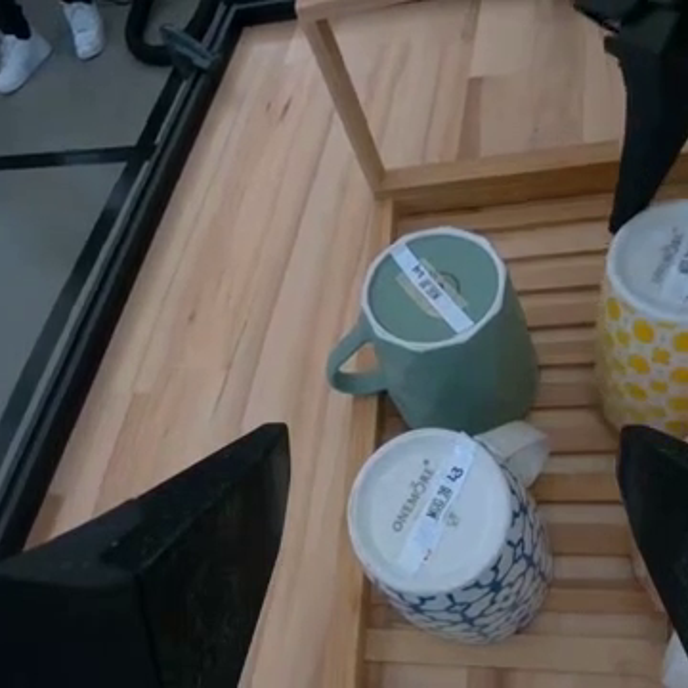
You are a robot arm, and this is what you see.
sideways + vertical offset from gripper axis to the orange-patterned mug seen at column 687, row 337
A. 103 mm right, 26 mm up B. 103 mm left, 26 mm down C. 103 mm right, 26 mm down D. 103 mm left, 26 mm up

C. 103 mm right, 26 mm down

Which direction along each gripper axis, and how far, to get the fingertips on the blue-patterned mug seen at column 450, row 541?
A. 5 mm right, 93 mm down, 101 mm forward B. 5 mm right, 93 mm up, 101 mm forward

A. 5 mm right, 93 mm down, 101 mm forward

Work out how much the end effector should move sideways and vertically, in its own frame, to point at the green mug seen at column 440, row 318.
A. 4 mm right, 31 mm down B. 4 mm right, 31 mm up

A. 4 mm right, 31 mm down

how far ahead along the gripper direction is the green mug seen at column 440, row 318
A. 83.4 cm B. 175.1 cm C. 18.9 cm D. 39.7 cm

C. 18.9 cm

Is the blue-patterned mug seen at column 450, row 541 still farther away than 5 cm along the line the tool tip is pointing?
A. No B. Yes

B. Yes

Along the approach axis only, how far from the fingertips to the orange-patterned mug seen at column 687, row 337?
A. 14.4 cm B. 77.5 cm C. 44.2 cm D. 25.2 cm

A. 14.4 cm

